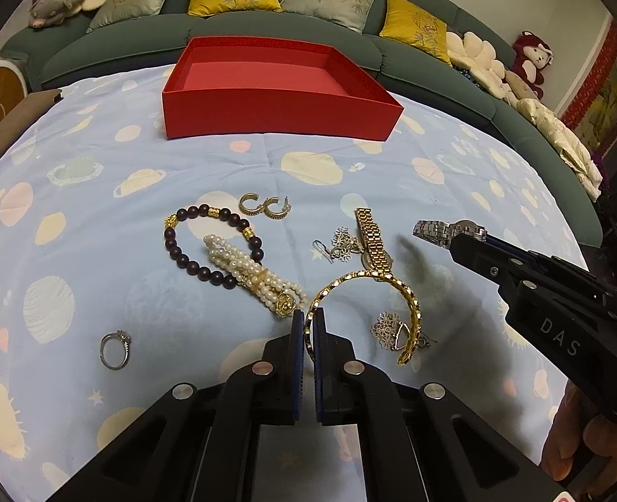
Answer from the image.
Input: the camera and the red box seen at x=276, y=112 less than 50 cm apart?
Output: Yes.
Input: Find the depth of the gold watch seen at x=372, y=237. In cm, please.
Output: That's 18 cm.
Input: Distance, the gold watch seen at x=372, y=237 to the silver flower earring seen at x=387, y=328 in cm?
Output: Straight line: 7 cm.
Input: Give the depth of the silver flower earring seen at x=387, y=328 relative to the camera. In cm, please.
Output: I'd say 15 cm.
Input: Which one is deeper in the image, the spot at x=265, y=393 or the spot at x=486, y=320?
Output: the spot at x=486, y=320
